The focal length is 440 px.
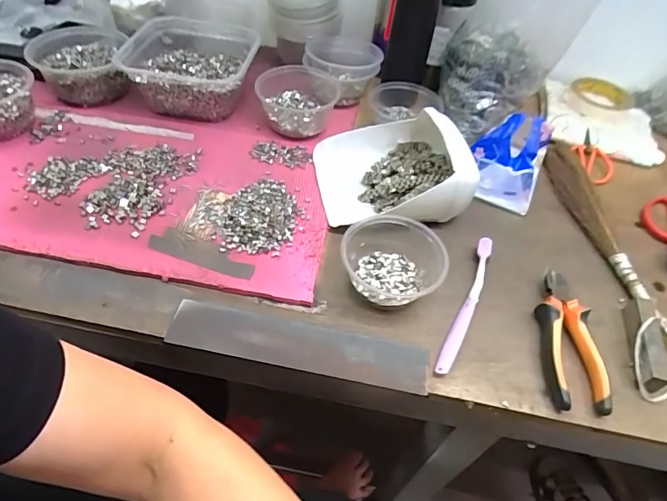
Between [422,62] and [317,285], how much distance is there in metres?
0.476

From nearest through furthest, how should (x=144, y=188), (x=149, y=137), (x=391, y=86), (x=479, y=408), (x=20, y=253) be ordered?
(x=479, y=408) < (x=20, y=253) < (x=144, y=188) < (x=149, y=137) < (x=391, y=86)

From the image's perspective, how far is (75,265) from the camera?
460 millimetres

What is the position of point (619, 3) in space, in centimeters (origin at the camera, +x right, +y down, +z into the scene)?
(48.3, -41.7, 75.4)

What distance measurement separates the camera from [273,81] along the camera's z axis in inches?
27.62

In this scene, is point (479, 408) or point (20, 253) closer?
point (479, 408)

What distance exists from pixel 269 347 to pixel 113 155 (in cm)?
33.5

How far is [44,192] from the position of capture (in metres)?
0.509

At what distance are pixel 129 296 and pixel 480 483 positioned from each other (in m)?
0.954

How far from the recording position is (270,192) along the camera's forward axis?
0.531 metres

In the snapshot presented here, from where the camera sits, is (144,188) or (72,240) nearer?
(72,240)

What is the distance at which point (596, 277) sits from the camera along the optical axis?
1.710ft

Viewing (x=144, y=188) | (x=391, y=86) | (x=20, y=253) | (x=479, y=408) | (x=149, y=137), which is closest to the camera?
(x=479, y=408)

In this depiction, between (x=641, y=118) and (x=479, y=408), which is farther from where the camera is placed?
(x=641, y=118)

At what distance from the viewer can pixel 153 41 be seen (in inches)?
26.47

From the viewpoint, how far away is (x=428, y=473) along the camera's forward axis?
597 mm

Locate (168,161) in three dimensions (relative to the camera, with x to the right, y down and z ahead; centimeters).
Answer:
(-21.1, -11.3, 56.0)

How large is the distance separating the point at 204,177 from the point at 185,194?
0.039 meters

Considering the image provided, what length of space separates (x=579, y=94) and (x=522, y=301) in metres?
0.440

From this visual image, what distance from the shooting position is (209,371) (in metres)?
0.448

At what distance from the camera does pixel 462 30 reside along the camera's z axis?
25.87 inches

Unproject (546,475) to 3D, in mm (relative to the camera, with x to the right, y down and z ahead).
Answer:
(483, 511, 1010)

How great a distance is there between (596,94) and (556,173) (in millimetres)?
213
